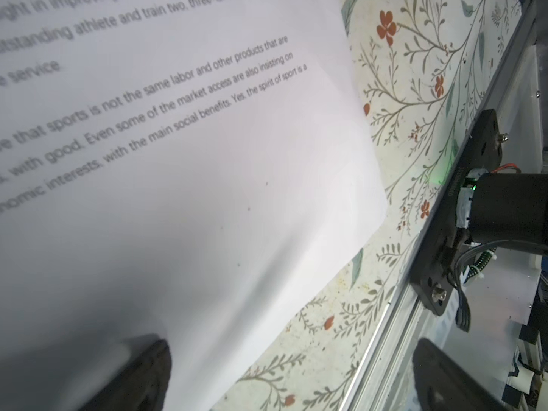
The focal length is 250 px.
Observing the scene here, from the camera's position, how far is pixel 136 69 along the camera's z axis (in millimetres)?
85

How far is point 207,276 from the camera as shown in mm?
106

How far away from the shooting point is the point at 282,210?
123mm

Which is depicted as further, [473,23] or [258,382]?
[473,23]

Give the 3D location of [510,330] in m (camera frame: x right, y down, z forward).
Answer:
(0.436, 0.216, 0.437)

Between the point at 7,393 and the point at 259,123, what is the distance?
0.114m

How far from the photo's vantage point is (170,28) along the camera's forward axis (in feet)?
0.294

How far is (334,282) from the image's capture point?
150 millimetres

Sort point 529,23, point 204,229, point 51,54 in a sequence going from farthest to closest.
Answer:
point 529,23 > point 204,229 > point 51,54

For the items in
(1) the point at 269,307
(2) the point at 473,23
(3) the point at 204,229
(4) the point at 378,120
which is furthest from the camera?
(2) the point at 473,23

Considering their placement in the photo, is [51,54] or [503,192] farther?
[503,192]

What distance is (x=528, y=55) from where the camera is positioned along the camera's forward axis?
32.6 cm

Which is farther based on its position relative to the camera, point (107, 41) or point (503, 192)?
point (503, 192)

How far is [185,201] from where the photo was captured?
0.098 meters

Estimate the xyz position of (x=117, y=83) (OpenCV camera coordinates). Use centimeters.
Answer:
(-4.9, -3.6, 8.3)

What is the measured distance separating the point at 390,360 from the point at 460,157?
0.607 ft

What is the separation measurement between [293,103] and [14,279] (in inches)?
4.44

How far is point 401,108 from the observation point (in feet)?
0.560

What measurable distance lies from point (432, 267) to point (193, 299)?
0.191 m

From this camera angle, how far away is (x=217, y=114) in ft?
0.333

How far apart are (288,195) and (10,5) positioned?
10.1 cm

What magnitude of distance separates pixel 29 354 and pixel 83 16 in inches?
3.64

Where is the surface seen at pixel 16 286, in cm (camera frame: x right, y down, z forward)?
(-7.1, 2.1, 7.5)
